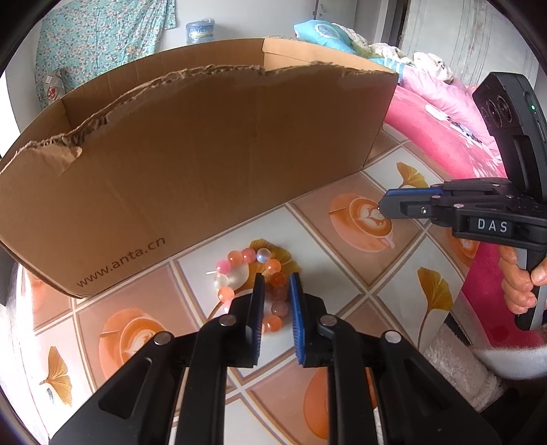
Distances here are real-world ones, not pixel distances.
So how far is pixel [289, 337] from pixel [299, 332]? -> 4.2 cm
Is pixel [289, 337] nearer to the camera than pixel [244, 200], or the other way round? -> Pixel [289, 337]
Which of these two is further from the camera: pixel [194, 323], pixel [407, 276]? -> Pixel [407, 276]
Give the depth of pixel [435, 123] relative to the camera. -> 27.6 cm
Say the depth of pixel [266, 396]. -> 8.9 cm
